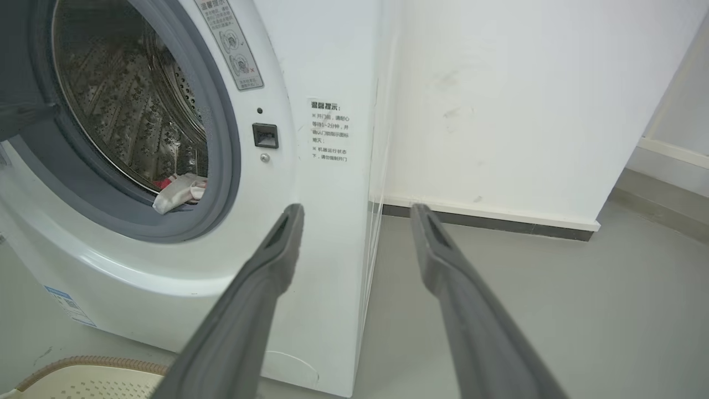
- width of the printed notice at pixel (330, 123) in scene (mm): 34
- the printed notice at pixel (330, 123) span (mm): 49
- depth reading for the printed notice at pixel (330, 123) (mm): 212
